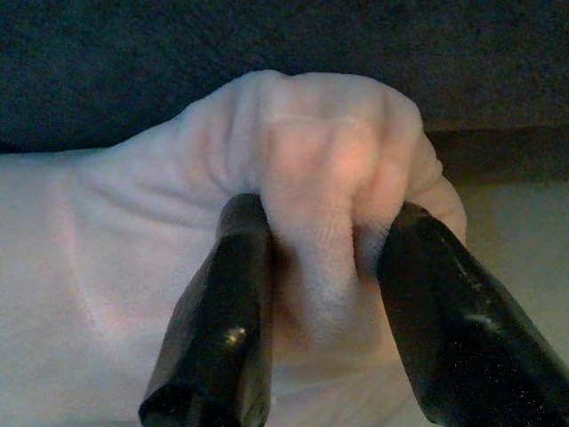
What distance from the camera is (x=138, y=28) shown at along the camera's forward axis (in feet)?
0.290

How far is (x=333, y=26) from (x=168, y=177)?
6.0cm

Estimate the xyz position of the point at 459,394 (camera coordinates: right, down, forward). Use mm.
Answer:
(31, 33, 62)

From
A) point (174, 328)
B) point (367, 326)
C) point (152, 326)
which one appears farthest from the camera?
point (152, 326)

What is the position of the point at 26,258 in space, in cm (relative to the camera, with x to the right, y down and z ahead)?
(-7.9, 1.5, 11.1)

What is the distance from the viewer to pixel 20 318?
108 millimetres

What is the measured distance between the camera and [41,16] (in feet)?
0.280

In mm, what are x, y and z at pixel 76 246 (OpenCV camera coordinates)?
(-64, 12, 111)

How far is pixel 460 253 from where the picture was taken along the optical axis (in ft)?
0.223

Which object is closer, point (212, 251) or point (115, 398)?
point (212, 251)

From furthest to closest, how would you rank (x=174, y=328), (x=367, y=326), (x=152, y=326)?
(x=152, y=326) → (x=367, y=326) → (x=174, y=328)

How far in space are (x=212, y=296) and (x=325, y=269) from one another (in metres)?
0.025

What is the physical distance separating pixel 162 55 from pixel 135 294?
69mm

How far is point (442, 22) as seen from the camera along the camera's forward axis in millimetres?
84

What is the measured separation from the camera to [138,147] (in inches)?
4.26

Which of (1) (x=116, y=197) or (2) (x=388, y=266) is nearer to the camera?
(2) (x=388, y=266)

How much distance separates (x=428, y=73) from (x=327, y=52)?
1.13 inches

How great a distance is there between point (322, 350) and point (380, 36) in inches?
3.04

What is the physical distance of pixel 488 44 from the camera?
0.088 metres

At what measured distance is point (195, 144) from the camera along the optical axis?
0.098m

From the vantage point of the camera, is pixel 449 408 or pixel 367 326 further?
pixel 367 326

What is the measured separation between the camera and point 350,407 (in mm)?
127
